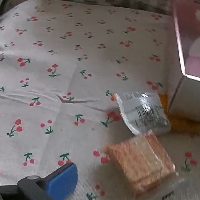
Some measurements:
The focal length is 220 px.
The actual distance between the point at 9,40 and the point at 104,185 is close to 23.0 centimeters.
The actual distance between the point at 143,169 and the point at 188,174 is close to 4.5 centimeters.
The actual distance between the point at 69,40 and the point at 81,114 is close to 12.8 centimeters.
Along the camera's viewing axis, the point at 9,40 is 27.7 centimeters out.
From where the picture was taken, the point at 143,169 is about 14.2 centimeters away.
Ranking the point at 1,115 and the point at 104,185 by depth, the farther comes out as the point at 1,115.
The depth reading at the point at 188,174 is 15.7 centimeters.
